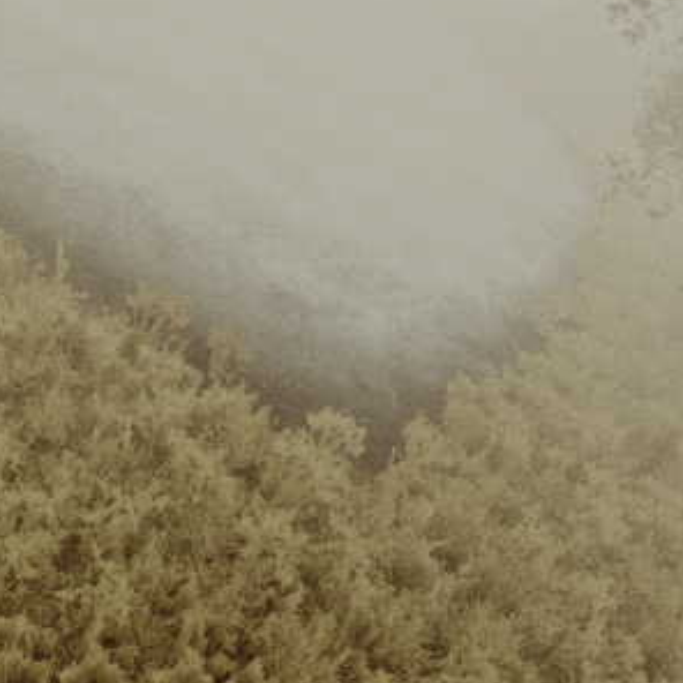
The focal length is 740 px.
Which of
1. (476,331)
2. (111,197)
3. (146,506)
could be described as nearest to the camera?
(146,506)

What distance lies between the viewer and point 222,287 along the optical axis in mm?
9146

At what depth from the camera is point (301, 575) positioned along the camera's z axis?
6.14 metres

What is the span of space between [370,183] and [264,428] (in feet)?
29.5

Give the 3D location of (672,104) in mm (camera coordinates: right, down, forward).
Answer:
(5034, -3769, 12383)

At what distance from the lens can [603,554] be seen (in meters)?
8.03

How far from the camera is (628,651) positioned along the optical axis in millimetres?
6794

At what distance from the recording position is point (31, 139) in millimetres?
10099

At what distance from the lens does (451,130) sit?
20.9m

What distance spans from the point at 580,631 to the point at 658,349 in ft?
21.1

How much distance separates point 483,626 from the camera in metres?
5.96

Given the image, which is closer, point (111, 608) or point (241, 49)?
point (111, 608)

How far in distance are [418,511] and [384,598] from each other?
1.12m

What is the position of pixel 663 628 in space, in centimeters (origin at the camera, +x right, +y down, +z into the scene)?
(265, 240, 718)

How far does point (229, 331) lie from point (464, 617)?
324 cm

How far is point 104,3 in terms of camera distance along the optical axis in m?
18.1

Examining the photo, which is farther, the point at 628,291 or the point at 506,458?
the point at 628,291

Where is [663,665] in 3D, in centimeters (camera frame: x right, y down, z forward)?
(258, 265, 704)

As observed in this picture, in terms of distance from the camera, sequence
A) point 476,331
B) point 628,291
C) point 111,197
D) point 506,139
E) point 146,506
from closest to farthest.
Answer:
point 146,506 → point 111,197 → point 476,331 → point 628,291 → point 506,139

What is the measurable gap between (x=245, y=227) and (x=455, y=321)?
131 inches

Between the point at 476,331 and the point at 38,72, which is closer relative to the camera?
the point at 476,331

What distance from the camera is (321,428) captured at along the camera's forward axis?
7.77 m

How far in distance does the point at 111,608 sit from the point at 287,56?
63.5 ft
